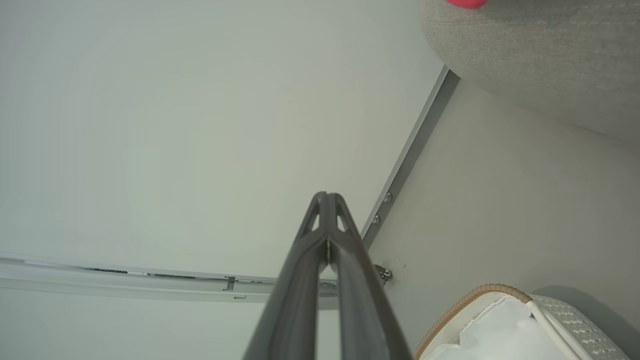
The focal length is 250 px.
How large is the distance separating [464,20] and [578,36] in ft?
0.366

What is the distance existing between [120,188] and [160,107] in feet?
0.826

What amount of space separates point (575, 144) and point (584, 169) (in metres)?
0.044

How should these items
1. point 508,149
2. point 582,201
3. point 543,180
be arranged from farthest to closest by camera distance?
point 508,149, point 543,180, point 582,201

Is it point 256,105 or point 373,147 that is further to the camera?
point 373,147

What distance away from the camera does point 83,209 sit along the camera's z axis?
62.6cm

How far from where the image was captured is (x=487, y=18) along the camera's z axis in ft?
0.678

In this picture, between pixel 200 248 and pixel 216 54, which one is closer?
pixel 216 54

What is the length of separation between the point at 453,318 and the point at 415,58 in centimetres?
55.0

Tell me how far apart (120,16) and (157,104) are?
0.564 feet

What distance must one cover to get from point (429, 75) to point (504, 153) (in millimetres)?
258

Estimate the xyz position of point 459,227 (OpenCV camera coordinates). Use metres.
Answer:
(0.327, 0.113, 0.571)

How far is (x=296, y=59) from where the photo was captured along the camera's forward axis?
546 millimetres

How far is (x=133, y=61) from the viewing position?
48.7 cm

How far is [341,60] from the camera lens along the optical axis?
1.842 ft

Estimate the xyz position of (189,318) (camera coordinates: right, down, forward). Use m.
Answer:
(-0.356, 0.379, 0.659)

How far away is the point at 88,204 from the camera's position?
24.47 inches

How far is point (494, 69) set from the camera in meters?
0.241

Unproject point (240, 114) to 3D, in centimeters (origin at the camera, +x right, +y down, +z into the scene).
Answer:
(-19.0, -15.7, 58.6)

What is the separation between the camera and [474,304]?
1.192ft

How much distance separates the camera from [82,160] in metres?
0.563

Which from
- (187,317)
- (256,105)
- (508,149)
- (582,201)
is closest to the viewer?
(582,201)
